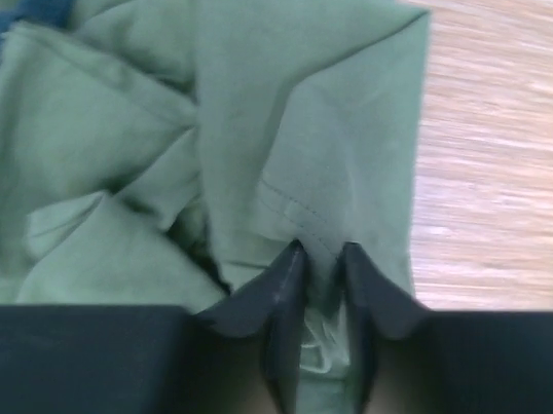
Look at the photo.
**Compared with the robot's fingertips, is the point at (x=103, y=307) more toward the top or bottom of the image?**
bottom

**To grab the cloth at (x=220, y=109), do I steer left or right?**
left

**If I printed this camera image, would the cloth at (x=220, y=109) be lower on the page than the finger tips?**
no

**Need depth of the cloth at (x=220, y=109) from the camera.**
6.1 inches

